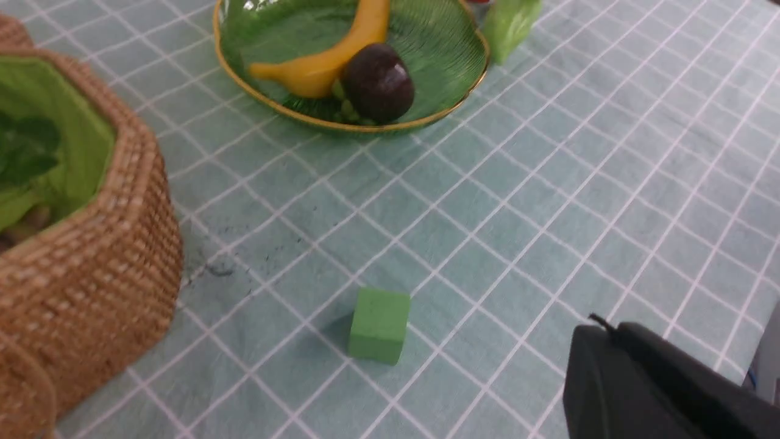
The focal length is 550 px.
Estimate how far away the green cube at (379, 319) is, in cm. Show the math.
Physical size ≈ 4.8 cm
Edge pixels: (372, 360), (384, 290)
Size in the image = √((384 - 372)² + (360 - 290)²) = 71 px
Depth = focal length · physical size / size in the image = 550 · 4.8 / 71 = 37.2 cm
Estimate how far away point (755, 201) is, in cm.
53.9
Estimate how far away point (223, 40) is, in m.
0.509
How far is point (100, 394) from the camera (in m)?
0.333
